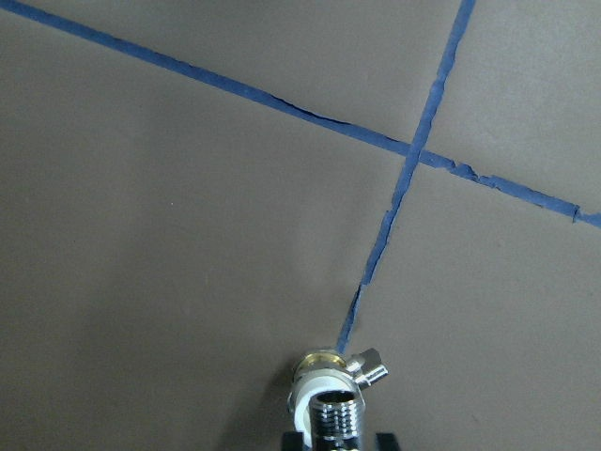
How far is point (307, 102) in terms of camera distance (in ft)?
1.074

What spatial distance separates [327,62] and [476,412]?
0.279m

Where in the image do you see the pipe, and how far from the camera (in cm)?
[336, 413], 18.6 cm

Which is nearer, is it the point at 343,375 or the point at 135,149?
the point at 343,375

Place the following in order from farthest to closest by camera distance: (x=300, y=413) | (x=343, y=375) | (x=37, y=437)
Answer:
(x=37, y=437)
(x=343, y=375)
(x=300, y=413)

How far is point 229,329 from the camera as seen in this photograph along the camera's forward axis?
0.318 m

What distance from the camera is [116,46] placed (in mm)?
334

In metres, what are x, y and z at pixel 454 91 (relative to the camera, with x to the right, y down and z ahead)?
(0.114, -0.099, 0.324)

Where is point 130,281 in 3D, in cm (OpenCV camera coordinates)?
(-12.7, 4.3, 32.2)

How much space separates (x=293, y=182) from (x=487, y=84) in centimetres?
16.3

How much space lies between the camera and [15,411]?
318 mm

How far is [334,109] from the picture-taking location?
326 millimetres

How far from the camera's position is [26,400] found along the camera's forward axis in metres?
0.319

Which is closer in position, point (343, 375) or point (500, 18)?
point (343, 375)

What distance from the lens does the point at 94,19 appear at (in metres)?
0.337

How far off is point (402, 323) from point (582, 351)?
0.130m

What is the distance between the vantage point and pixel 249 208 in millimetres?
324

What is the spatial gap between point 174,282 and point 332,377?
14.6cm
